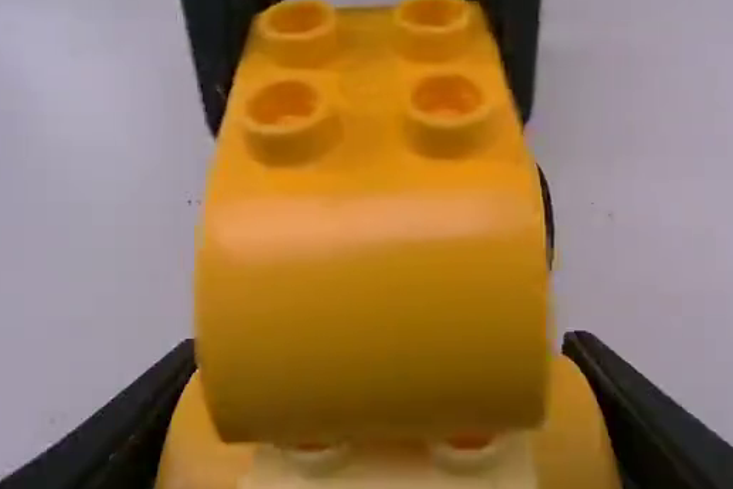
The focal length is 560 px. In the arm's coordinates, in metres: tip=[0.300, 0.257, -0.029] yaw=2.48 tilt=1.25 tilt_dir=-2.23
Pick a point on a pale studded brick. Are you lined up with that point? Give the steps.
Pale studded brick: pixel (387, 478)
Spot straight below the gripper: (392, 367)
Offset right in the picture ~ 0.000 m
Offset up in the picture ~ -0.024 m
Picture right, in the arm's axes = (cos(yaw), sin(yaw)) = (cos(2.48), sin(2.48)) = (-0.789, 0.614)
Picture up, in the arm's axes = (-sin(yaw), cos(yaw)) = (-0.614, -0.789)
Move = offset right * picture right + offset up * picture up = 0.000 * (-0.789, 0.614) + (-0.024) * (-0.614, -0.789) = (0.015, 0.019) m
Goal = tip + move = (0.300, 0.257) + (0.015, 0.019) = (0.315, 0.276) m
Distance to move = sqrt(0.015**2 + 0.019**2) = 0.024 m
Lined up (within 0.02 m)? 0.024 >= 0.02, so no
